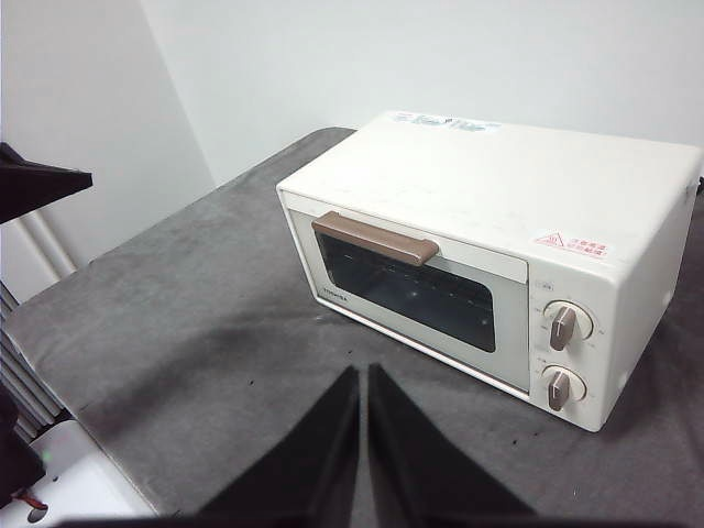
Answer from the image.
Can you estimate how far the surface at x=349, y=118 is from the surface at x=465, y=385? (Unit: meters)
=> around 0.770m
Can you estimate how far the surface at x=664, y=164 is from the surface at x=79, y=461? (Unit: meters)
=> around 0.659m
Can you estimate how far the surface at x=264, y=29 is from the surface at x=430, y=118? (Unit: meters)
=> around 0.712m
